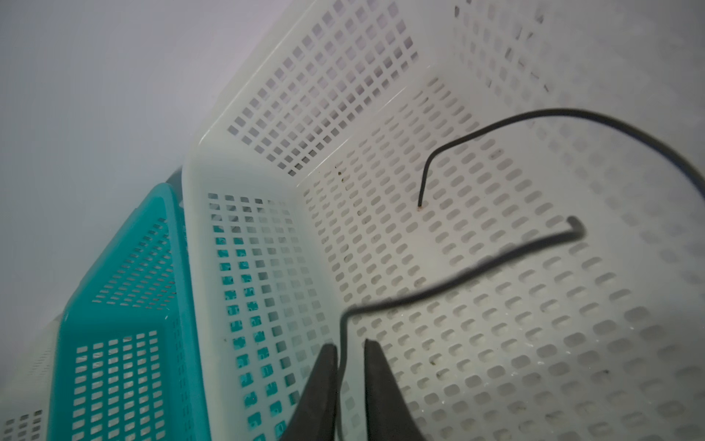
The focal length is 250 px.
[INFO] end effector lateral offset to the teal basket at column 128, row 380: 269mm left.
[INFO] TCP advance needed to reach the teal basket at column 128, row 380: 127mm.
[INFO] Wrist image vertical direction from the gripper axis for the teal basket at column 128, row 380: Down.
